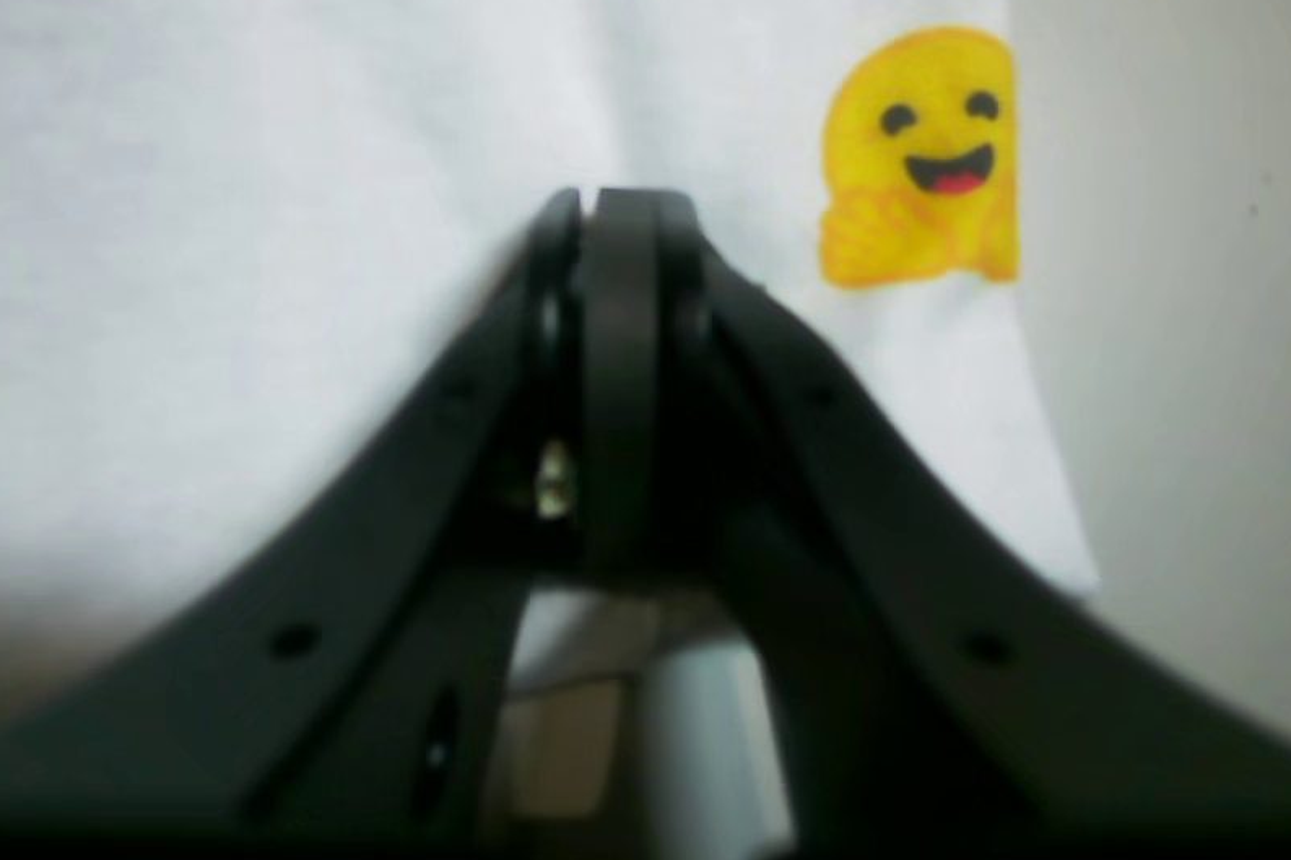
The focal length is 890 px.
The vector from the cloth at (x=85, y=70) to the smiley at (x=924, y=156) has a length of 12cm.
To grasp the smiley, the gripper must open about 3cm.
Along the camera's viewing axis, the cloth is 11cm out.
